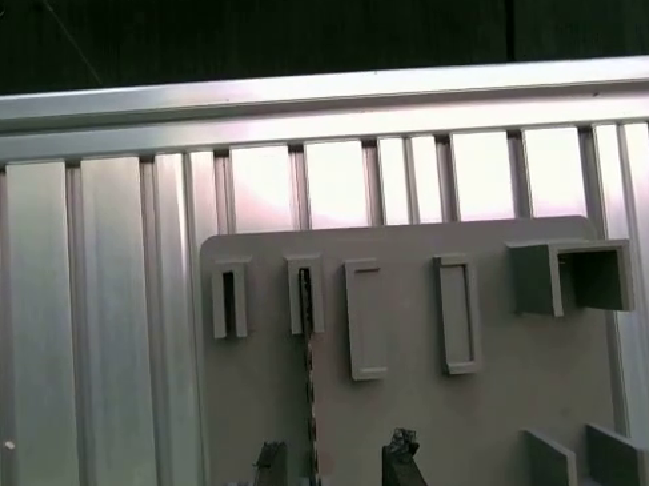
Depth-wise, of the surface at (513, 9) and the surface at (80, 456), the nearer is the surface at (80, 456).
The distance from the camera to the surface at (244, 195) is 27.6 centimeters.
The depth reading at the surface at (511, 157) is 29.2 centimeters.
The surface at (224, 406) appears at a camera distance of 26.5 centimeters.
